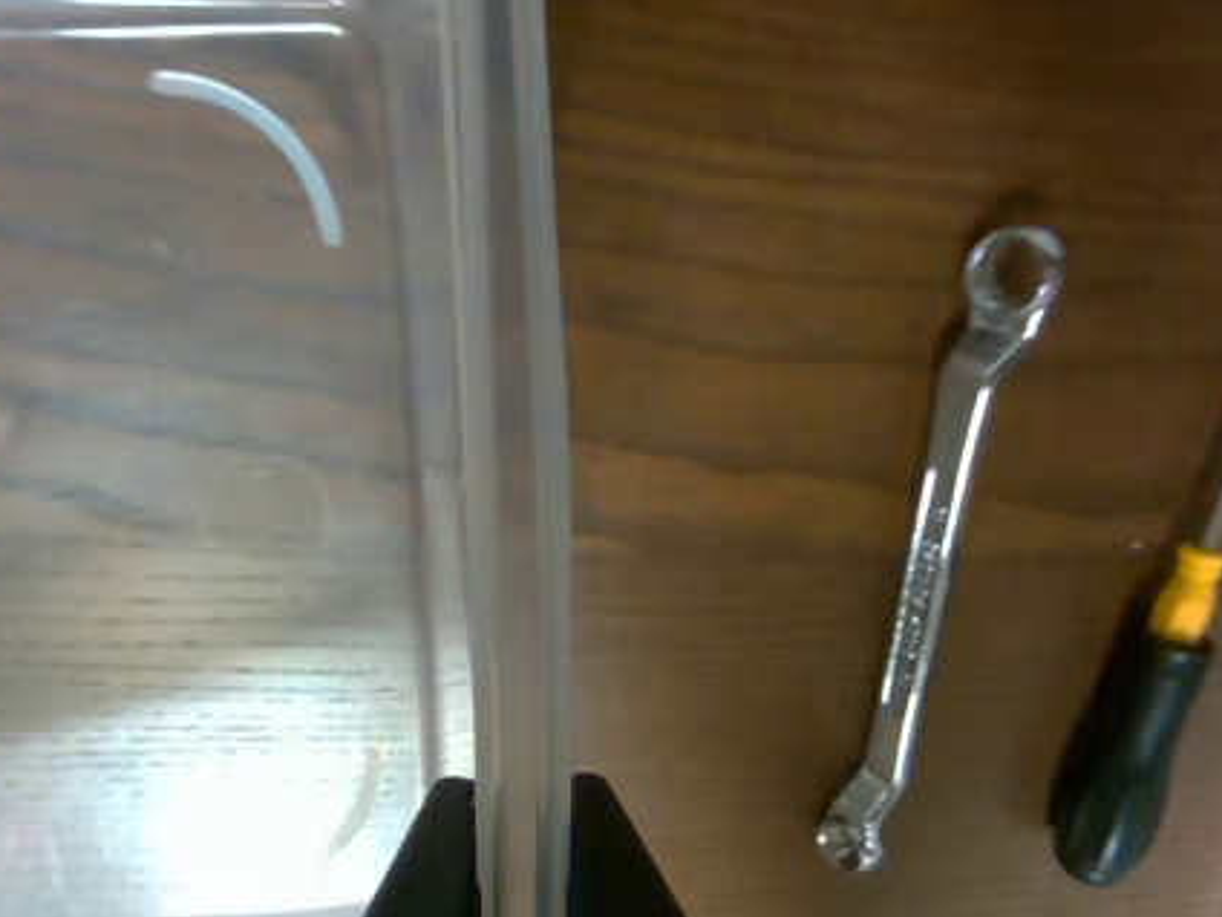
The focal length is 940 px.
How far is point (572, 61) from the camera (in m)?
0.170
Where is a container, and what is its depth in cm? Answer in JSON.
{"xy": [82, 503], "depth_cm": 18.7}
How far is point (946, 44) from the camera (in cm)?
17.9
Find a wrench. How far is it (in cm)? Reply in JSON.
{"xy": [1004, 315], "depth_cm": 20.0}
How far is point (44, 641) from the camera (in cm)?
19.7
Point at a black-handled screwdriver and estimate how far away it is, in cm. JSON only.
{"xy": [1125, 745], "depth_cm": 23.9}
